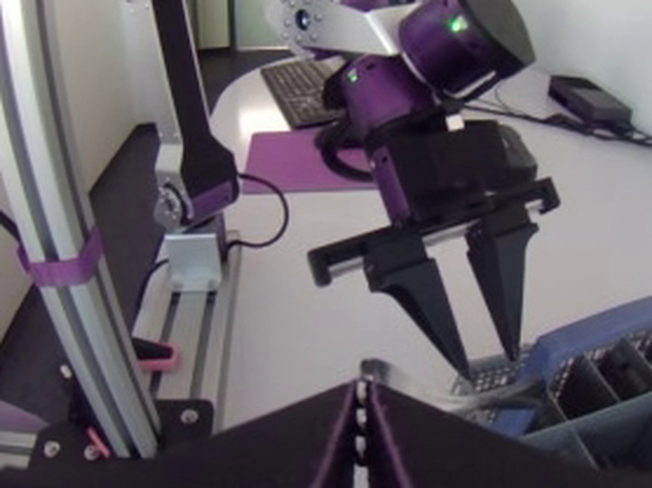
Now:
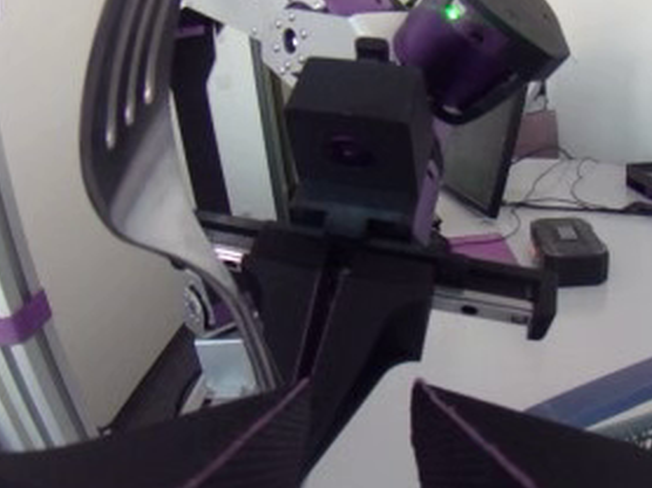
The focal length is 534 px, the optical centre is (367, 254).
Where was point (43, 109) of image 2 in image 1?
out of view
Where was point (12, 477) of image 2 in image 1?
on the gripper
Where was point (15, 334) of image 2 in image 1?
[78, 275]
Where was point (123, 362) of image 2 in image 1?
hidden
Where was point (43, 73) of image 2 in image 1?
out of view
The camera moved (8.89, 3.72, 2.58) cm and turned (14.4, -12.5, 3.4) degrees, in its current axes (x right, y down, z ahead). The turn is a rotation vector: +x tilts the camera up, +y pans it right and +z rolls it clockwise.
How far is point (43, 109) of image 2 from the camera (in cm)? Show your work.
In image 1: out of view, so can't triangulate
Estimated depth ≈ 150.4 cm
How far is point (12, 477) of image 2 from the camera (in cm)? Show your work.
In image 1: it moves with the camera, so can't triangulate
Estimated depth ≈ 4.1 cm
